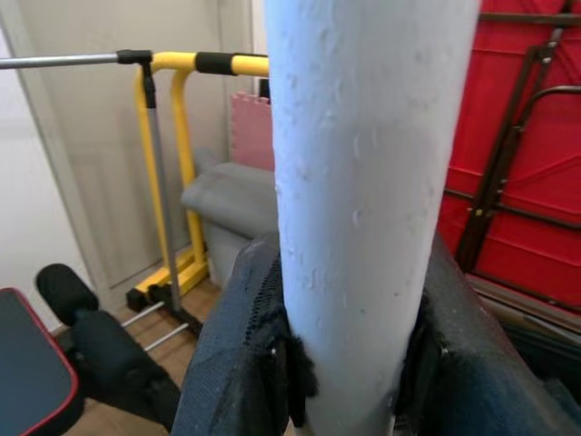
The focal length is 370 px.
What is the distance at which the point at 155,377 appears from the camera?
1.587 ft

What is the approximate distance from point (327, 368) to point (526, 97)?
0.879m

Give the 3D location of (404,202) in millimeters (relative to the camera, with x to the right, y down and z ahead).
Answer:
(19, -2, 59)

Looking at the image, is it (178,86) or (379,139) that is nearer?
(379,139)

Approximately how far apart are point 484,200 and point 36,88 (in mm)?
1045

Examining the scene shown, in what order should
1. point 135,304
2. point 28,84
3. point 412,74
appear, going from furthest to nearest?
point 135,304 > point 28,84 > point 412,74

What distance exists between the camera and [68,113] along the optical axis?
0.892m

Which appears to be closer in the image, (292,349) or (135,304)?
(292,349)

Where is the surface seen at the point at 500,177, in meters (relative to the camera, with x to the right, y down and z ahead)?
(0.479, -0.090, 0.829)

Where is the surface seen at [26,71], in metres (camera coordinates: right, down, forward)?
(-0.561, -0.311, 0.773)

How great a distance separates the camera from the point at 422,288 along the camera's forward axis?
6.2 cm

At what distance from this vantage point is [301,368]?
65 mm

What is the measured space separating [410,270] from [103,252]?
121.4 centimetres

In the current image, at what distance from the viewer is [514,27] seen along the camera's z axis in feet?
2.407

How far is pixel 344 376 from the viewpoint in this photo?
62mm

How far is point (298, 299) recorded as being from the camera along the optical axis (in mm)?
60

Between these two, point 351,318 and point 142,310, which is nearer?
point 351,318

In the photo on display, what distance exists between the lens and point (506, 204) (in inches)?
34.02

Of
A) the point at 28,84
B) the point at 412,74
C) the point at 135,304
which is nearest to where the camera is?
the point at 412,74

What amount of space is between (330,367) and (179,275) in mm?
1195

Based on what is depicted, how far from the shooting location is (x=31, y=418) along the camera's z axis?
39.8cm

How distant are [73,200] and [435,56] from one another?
40.98 inches

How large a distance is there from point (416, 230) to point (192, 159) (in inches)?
41.30
